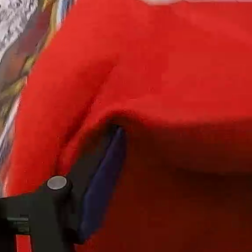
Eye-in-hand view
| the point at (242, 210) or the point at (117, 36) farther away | The point at (117, 36) |
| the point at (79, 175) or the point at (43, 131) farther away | The point at (43, 131) |
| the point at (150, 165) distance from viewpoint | 110 millimeters |
